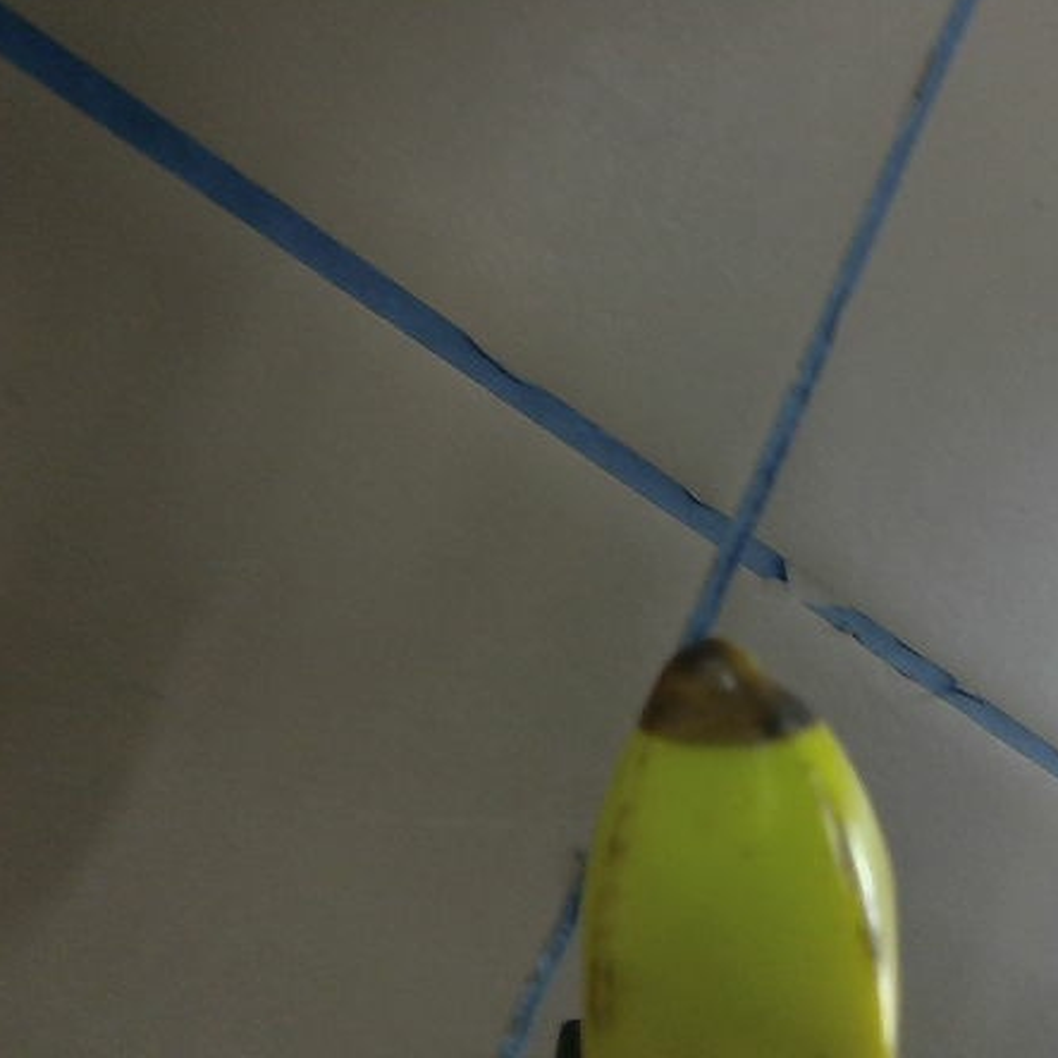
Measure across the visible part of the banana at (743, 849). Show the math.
Actual size ≈ 4.7 cm
Edge pixels: (593, 849), (884, 849)
Size in the image = 884 − 593 = 291 px
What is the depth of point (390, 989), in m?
0.30
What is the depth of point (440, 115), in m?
0.30
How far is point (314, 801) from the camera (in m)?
0.29
